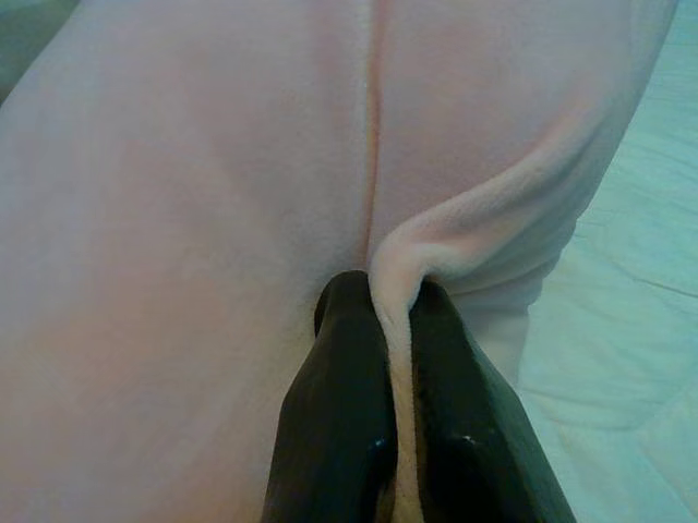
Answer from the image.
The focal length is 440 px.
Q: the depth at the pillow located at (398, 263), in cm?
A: 7.4
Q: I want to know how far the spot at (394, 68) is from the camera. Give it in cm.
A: 8.8
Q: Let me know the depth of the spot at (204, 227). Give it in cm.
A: 9.5
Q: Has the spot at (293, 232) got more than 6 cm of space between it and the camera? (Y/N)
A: Y
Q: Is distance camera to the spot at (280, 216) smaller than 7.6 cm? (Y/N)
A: N
